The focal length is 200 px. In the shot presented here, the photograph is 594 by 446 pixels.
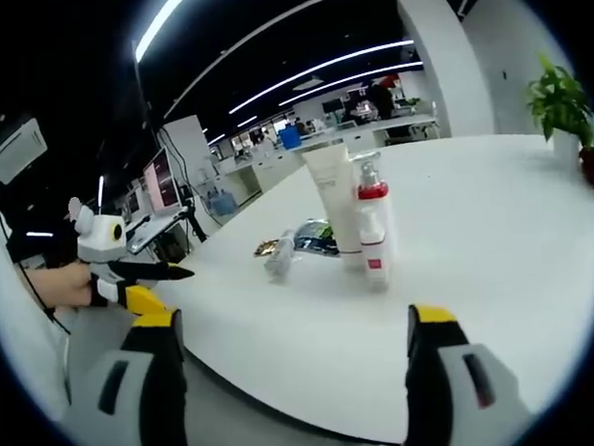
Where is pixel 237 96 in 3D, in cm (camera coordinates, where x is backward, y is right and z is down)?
(-426.7, -150.2, -322.5)

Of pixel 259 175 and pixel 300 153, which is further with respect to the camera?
pixel 259 175

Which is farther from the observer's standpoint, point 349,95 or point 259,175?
point 349,95

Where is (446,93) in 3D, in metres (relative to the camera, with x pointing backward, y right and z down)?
(-1.534, 1.805, -1.536)

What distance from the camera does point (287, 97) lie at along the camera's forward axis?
4980 mm

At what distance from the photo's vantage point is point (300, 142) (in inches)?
116.72

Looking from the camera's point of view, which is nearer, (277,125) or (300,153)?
(300,153)

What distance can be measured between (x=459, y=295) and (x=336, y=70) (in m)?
6.159

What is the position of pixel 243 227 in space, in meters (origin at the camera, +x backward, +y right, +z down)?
(-0.654, -0.177, 0.015)

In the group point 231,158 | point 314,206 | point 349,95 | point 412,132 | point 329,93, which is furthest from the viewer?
point 329,93

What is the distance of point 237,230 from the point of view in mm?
648

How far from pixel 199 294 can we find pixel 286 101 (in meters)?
5.908

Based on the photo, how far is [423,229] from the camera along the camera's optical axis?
31.2cm

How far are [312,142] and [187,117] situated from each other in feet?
11.612

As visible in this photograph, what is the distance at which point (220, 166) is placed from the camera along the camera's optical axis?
375.8 cm

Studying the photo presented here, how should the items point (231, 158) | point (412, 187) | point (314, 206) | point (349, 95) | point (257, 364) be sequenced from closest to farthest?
point (257, 364) < point (412, 187) < point (314, 206) < point (231, 158) < point (349, 95)

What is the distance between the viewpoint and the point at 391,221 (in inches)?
9.27

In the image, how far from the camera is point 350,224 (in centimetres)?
26.9

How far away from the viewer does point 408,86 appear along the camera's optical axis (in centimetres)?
403.3

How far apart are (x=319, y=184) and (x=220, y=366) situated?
0.929ft

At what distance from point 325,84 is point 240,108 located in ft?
8.196

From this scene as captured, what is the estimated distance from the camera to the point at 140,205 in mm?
1234

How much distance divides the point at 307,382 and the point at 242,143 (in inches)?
232.65
